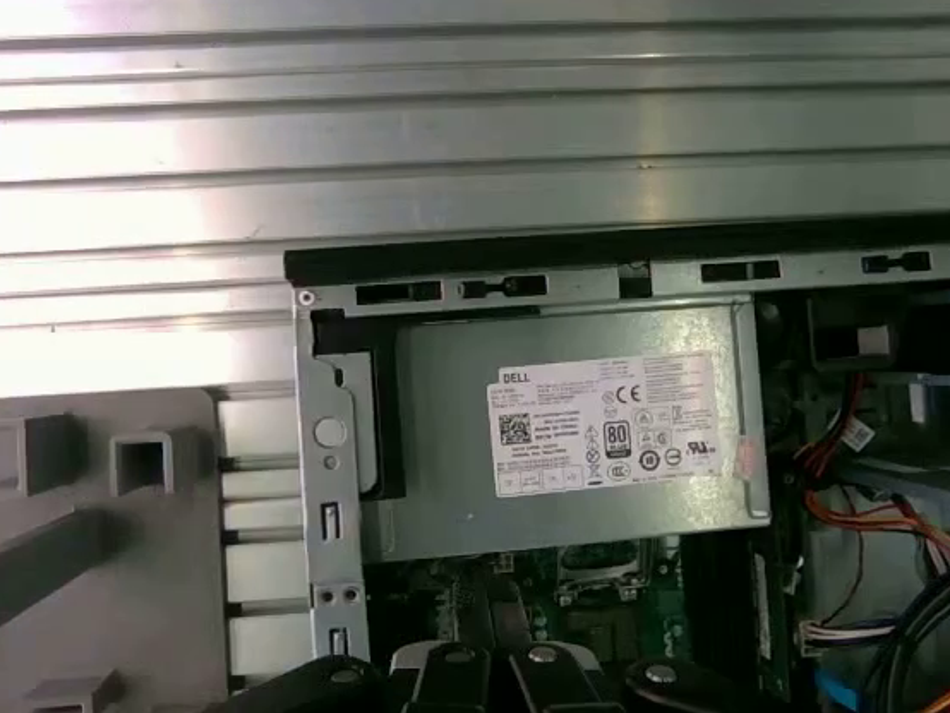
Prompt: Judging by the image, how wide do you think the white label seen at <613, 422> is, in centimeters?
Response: 4.1

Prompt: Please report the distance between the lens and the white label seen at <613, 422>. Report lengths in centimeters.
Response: 22.5

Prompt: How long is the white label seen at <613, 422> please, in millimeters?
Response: 77

